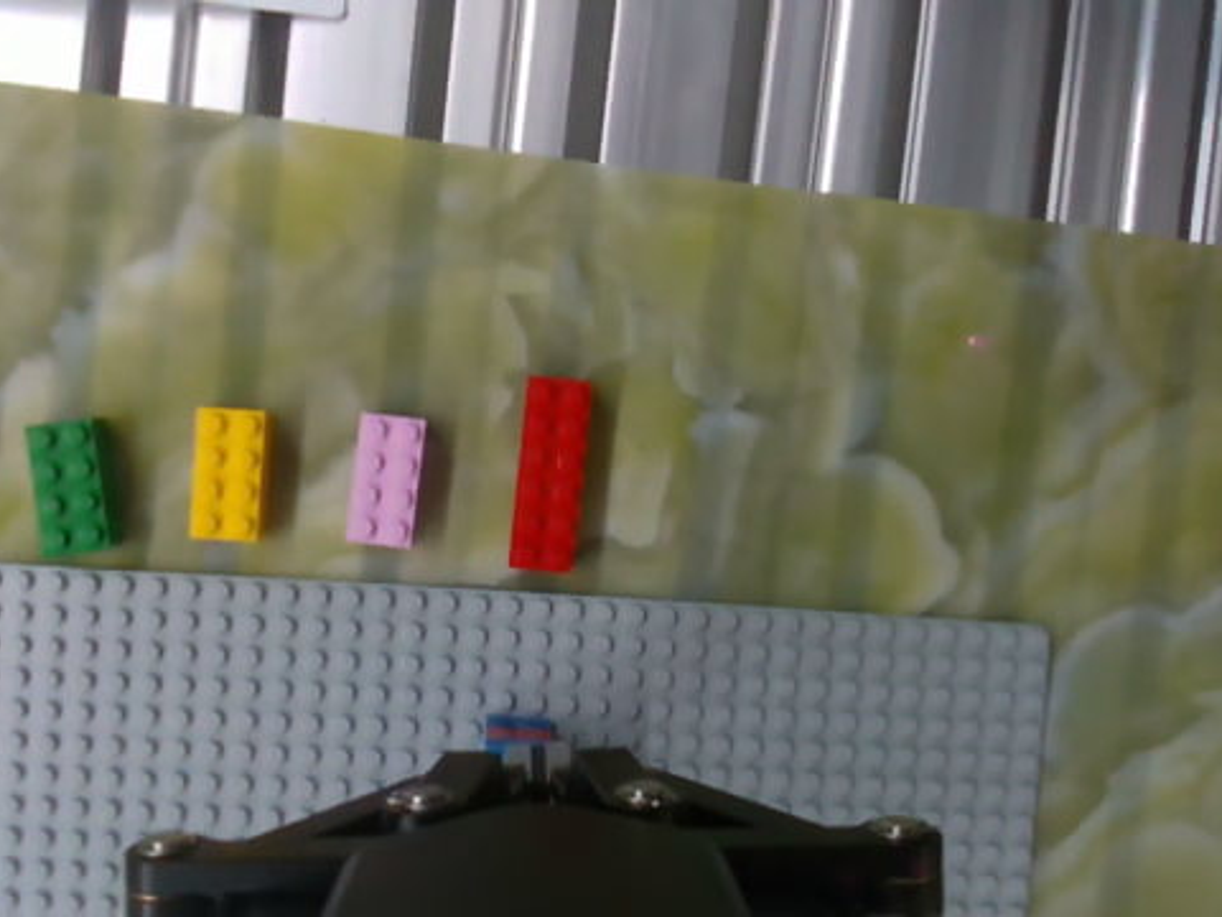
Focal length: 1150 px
Horizontal move in the image needed to bring the green block seen at (x=72, y=469) to the pink block seen at (x=388, y=434): right.
The side of the image the red block seen at (x=558, y=396) must move toward to reach the green block seen at (x=72, y=469) is the left.
Moving the red block seen at (x=558, y=396) over to the yellow block seen at (x=230, y=436) requires a horizontal shift in the frame to the left.
